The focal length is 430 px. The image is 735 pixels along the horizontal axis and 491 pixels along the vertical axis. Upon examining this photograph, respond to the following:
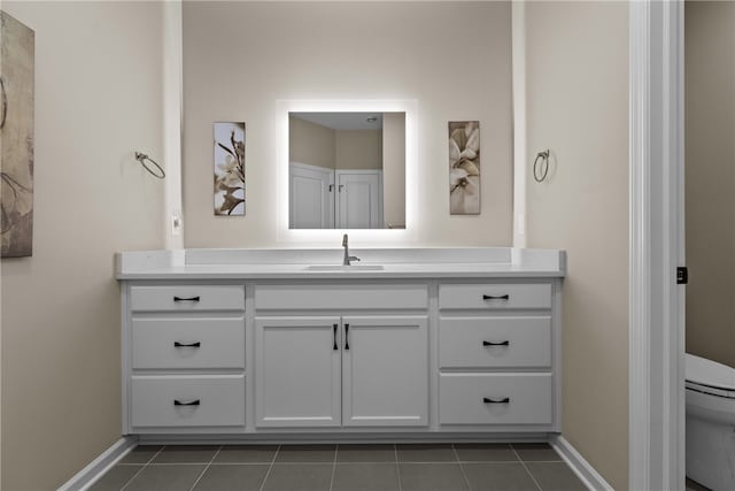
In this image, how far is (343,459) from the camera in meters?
1.87

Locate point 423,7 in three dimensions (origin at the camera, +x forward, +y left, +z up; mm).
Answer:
(2516, -329, 1406)

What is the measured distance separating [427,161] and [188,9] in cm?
165

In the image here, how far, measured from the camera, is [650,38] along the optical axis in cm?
135

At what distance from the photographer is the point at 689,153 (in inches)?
87.8

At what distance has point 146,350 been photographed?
191 centimetres

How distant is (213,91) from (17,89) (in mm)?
1225

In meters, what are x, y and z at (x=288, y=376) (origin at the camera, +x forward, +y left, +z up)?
(1.92, 0.36, -0.59)

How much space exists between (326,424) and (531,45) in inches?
87.4

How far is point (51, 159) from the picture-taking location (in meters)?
1.53

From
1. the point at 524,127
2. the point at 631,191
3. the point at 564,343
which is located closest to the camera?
the point at 631,191

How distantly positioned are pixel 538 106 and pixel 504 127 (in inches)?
12.1

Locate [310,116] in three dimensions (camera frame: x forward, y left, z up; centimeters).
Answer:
(253, 34, 76)

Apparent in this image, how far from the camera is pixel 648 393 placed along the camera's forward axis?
1.38m

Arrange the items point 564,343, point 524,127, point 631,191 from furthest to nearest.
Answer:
point 524,127
point 564,343
point 631,191

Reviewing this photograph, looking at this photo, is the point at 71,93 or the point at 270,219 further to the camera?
the point at 270,219

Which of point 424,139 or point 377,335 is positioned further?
point 424,139

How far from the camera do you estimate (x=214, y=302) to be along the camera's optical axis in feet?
6.30

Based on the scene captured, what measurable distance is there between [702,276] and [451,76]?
173cm

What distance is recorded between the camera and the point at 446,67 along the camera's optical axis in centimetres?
252

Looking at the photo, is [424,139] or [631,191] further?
[424,139]

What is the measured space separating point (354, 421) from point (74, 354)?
1.17 m

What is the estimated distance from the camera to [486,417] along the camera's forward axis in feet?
6.30
